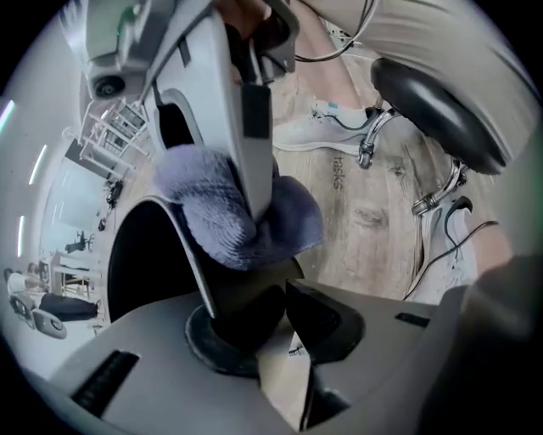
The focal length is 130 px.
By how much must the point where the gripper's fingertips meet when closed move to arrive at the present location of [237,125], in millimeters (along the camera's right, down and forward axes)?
(-23, -94, -61)

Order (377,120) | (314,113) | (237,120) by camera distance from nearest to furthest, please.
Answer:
(237,120) → (377,120) → (314,113)

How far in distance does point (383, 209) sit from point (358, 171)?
0.369 feet

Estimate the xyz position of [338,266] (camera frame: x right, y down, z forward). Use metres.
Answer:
(0.137, 0.101, 0.237)

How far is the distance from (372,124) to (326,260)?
1.039 ft

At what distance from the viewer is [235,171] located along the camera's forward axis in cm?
6.1

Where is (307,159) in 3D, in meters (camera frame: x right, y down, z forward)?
(0.098, -0.162, 0.334)

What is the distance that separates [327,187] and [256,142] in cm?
27.2

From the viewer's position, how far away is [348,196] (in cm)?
27.2

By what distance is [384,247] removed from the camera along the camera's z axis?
8.51 inches

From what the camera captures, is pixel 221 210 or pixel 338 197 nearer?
pixel 221 210

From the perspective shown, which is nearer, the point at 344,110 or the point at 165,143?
the point at 165,143

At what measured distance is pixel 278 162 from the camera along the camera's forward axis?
359 mm

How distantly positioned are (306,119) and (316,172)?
142 mm

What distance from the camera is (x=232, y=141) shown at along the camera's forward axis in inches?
2.06

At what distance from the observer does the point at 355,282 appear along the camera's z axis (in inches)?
8.52

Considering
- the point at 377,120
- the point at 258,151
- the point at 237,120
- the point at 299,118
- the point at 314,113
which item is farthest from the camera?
the point at 299,118

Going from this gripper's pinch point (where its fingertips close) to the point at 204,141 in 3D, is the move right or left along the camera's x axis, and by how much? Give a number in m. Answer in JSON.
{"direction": "left", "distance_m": 0.045}

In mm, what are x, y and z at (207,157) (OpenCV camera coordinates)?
(-29, -27, 51)

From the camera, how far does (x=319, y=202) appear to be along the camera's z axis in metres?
0.290

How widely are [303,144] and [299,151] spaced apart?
26mm

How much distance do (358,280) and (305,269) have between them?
0.374 feet

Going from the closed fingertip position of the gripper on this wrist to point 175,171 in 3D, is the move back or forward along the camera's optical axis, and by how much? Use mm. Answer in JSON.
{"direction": "back", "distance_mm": 63}

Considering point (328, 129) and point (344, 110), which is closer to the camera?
point (344, 110)

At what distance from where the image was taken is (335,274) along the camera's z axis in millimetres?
234

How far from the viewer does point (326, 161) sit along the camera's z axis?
315 millimetres

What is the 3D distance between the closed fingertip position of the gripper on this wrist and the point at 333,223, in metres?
0.205
